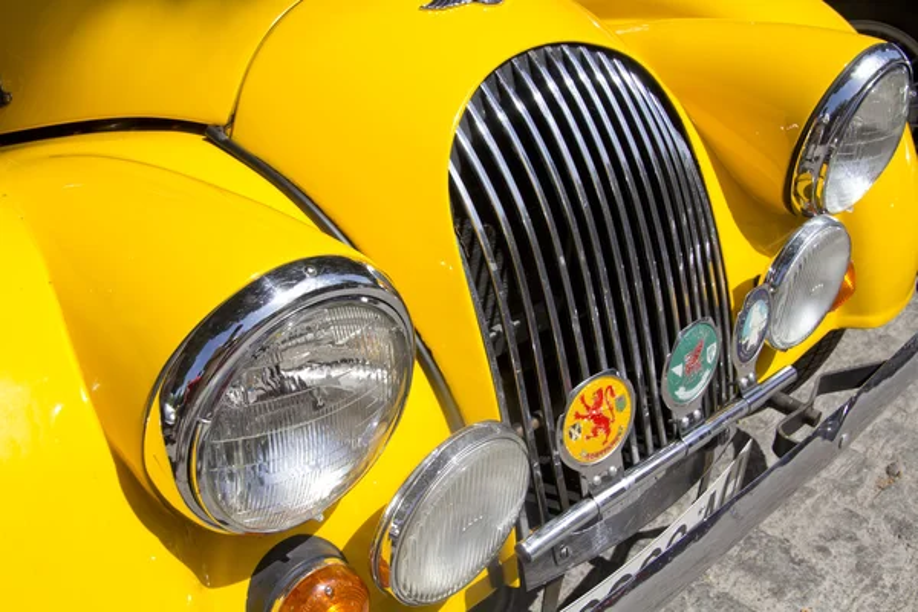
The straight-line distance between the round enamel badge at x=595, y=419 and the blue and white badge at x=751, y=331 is 19.6 cm.
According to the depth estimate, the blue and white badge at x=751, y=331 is 120.0 cm from the camera.
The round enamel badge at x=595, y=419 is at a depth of 109.1 cm.
